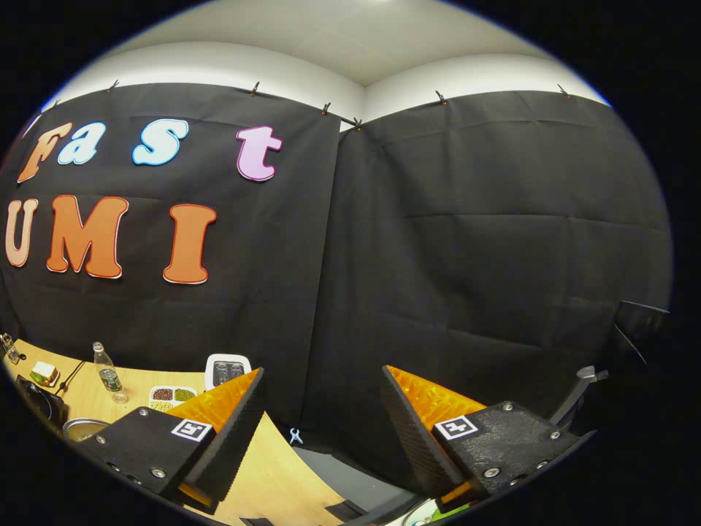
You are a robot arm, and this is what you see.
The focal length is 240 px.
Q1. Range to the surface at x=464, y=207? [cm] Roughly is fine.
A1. Maybe 60 cm.

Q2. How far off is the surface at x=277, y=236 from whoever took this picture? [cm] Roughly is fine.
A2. Its depth is about 81 cm.

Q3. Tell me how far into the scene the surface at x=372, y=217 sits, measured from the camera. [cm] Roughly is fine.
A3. 85 cm from the camera.

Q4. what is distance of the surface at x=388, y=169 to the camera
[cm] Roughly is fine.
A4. It's 83 cm away.

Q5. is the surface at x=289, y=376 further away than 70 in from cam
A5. no

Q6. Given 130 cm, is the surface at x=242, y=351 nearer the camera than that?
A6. yes

